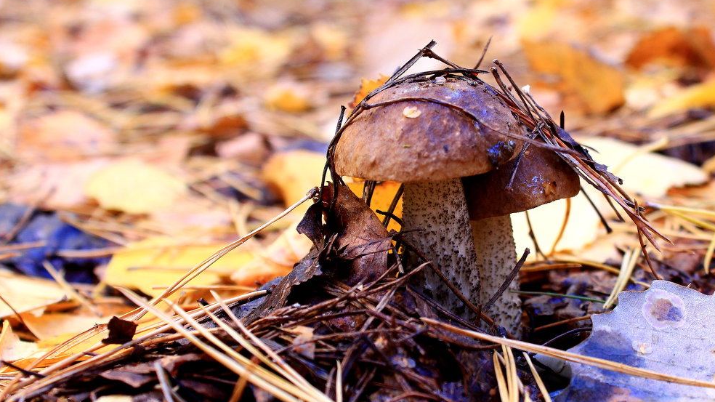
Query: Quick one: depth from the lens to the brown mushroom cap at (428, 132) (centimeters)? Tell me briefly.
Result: Roughly 20.9 cm from the viewpoint.
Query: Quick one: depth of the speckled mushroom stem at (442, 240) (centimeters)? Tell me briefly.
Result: Roughly 24.3 cm from the viewpoint.
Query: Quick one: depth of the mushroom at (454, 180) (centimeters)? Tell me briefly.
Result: Roughly 23.7 cm from the viewpoint.
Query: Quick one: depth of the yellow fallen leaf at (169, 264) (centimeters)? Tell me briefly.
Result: Roughly 32.0 cm from the viewpoint.
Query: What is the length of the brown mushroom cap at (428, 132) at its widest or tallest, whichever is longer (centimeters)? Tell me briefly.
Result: About 4.7 cm, I think.
